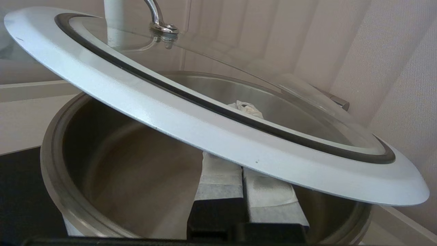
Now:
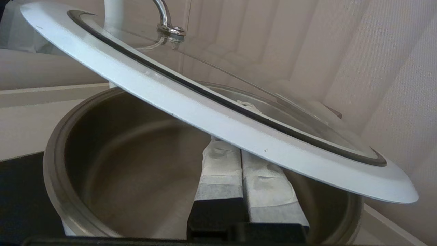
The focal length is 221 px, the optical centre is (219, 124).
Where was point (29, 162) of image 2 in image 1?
[28, 156]
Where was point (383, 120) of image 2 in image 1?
[391, 111]
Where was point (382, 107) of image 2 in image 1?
[390, 97]
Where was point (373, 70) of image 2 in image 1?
[380, 59]
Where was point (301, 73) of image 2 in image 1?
[305, 65]
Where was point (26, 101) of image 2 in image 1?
[25, 96]
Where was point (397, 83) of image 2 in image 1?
[406, 72]
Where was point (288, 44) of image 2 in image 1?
[291, 36]
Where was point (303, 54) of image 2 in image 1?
[307, 45]
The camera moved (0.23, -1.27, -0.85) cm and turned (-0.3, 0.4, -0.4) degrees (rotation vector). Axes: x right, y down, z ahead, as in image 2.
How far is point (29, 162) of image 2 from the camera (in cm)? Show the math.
Match in image 1: (28, 156)
Lens distortion: small
Corrected for the turn = (28, 156) rotated by (0.3, -0.4, 0.4) degrees = (25, 154)
Disparity in y = 154 - 162 = -8 px, too small to triangulate
Depth ≈ 30.0 cm
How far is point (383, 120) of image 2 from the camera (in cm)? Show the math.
Match in image 1: (391, 111)
Lens distortion: small
Corrected for the turn = (391, 111) rotated by (0.3, -0.4, 0.4) degrees = (389, 111)
Disparity in y = 111 - 120 = -9 px, too small to triangulate
Depth ≈ 31.9 cm
